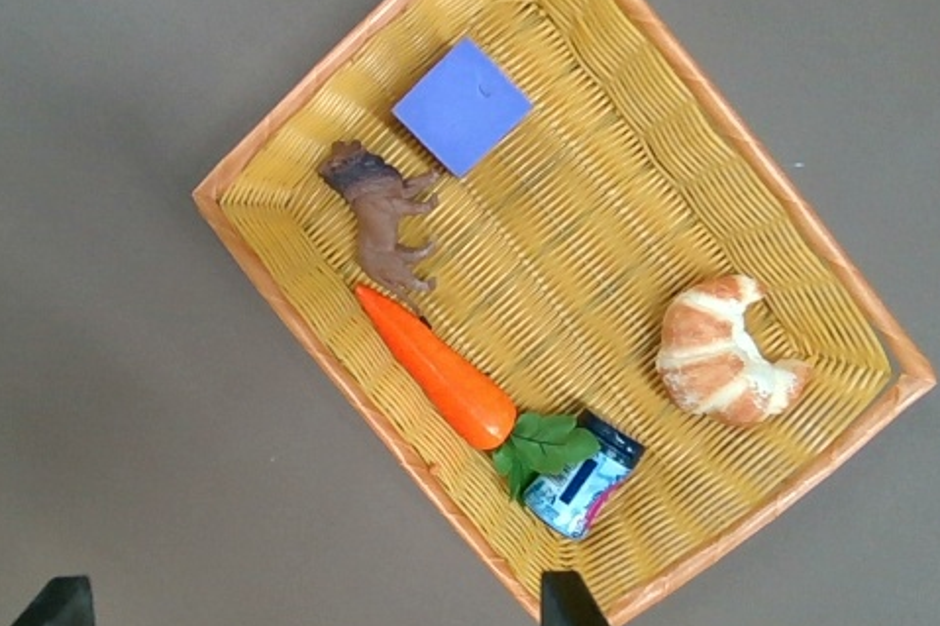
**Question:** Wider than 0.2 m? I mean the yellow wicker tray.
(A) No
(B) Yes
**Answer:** B

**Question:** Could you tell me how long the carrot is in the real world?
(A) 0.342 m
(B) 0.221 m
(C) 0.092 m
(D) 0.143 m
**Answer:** D

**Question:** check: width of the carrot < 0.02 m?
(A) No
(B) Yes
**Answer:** A

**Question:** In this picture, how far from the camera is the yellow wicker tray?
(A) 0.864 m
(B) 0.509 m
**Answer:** B

